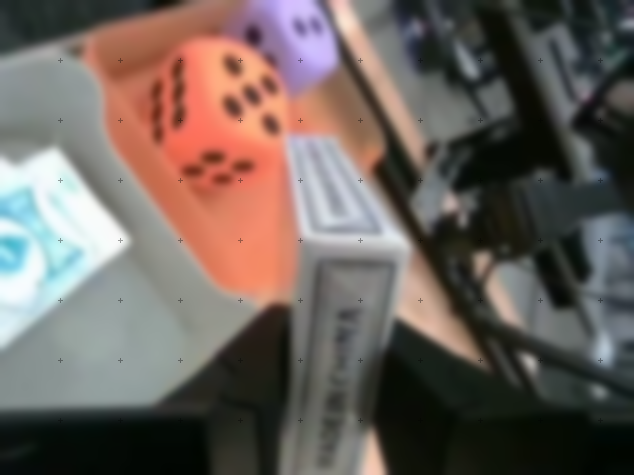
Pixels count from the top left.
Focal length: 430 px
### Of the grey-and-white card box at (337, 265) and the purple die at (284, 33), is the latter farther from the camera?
Yes.

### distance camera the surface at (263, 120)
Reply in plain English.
From the viewpoint of this photo, the surface at (263, 120) is 29.0cm away.

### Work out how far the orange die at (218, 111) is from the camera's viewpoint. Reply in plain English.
Relative to the camera, the orange die at (218, 111) sits at a depth of 26.3cm.

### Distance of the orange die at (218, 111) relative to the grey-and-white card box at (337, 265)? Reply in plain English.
The estimated distance from the orange die at (218, 111) to the grey-and-white card box at (337, 265) is 21.7cm.

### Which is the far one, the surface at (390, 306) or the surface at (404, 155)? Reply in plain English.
Between the surface at (390, 306) and the surface at (404, 155), the more distant from the lens is the surface at (404, 155).

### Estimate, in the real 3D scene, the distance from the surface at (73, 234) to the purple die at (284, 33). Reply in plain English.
The distance of the surface at (73, 234) from the purple die at (284, 33) is about 23.0cm.

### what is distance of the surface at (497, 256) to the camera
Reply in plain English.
From where the picture was taken, the surface at (497, 256) is about 56.0cm away.

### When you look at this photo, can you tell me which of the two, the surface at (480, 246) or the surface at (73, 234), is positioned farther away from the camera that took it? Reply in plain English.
Out of the surface at (480, 246) and the surface at (73, 234), the one further from the camera is the surface at (480, 246).

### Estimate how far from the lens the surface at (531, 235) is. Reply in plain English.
Along the camera's viewing axis, the surface at (531, 235) is 50.9cm out.

